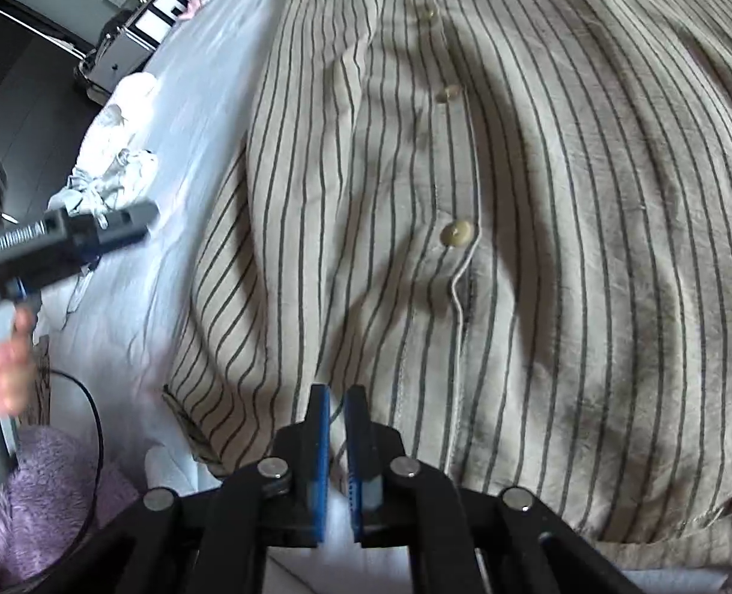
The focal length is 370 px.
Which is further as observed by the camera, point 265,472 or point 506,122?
point 506,122

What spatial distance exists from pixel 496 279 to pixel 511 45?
148 millimetres

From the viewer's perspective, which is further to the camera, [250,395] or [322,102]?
[322,102]

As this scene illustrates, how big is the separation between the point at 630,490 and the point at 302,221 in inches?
8.70

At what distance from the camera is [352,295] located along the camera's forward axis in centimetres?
19.9

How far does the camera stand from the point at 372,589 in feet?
0.471

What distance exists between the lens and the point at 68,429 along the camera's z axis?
0.362m

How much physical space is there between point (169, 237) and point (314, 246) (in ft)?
0.664

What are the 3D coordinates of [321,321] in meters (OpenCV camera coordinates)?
(-0.024, 0.013, 0.206)

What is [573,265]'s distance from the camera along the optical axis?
0.141 m

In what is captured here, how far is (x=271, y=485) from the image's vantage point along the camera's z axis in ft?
0.224

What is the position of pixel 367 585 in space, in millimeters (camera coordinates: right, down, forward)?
(4, 143, 145)

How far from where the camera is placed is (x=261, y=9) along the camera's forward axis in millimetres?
437

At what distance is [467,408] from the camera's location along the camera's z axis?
149mm

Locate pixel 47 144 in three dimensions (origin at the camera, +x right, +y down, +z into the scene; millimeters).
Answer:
(-1417, -708, 1120)

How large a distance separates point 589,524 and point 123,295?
442mm

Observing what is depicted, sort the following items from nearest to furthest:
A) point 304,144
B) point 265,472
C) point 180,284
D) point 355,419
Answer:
point 265,472 → point 355,419 → point 304,144 → point 180,284

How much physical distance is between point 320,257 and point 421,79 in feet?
0.448

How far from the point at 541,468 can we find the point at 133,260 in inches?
16.64

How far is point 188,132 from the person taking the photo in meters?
0.395

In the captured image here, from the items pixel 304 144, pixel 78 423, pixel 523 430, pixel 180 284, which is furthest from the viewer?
pixel 78 423

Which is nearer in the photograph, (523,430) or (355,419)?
(355,419)

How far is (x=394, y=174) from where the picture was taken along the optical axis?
0.205m
